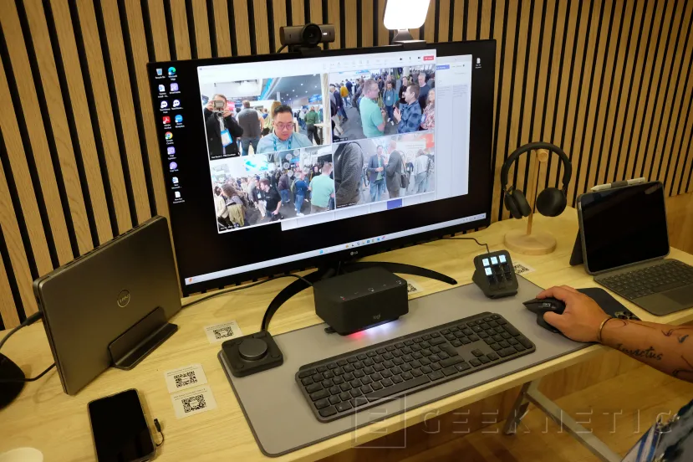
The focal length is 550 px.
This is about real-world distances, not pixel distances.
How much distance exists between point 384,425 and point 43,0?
3.57 ft

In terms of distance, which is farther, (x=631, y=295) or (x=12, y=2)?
(x=631, y=295)

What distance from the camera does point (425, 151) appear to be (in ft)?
4.52

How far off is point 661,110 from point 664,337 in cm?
126

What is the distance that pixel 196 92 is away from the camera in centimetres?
110

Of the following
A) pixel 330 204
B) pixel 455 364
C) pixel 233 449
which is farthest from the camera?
pixel 330 204

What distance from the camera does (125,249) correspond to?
3.66 feet

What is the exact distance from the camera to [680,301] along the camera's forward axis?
1.31m

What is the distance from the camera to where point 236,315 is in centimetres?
131

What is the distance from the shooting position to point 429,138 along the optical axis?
1370mm

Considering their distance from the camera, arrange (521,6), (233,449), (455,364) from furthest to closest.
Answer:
1. (521,6)
2. (455,364)
3. (233,449)

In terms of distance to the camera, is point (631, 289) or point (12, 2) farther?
point (631, 289)

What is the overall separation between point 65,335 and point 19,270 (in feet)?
1.31

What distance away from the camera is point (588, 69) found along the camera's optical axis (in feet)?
6.06

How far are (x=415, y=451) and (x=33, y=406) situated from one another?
1.39 m

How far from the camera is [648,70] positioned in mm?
1967

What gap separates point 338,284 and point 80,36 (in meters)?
0.78

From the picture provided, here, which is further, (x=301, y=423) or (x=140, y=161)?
(x=140, y=161)

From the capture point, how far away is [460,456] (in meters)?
2.02

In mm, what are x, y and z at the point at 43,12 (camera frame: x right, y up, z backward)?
(-631, 453, -1137)

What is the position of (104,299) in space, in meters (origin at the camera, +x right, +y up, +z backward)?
(-0.48, -0.13, -1.08)

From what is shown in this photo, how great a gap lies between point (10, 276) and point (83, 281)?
0.39 meters

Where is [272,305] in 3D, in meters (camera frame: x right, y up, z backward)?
(-0.18, -0.18, -1.31)
